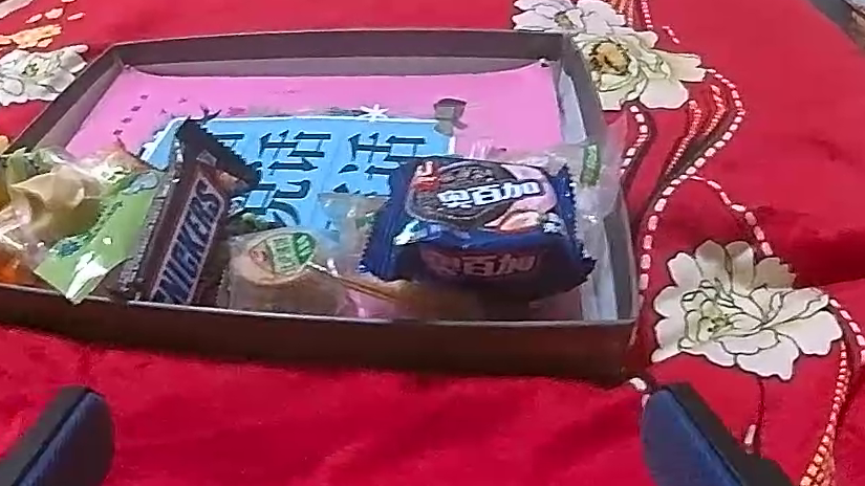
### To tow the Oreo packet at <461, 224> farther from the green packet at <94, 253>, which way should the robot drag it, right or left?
right

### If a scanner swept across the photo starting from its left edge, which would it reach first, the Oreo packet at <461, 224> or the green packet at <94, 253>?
the green packet

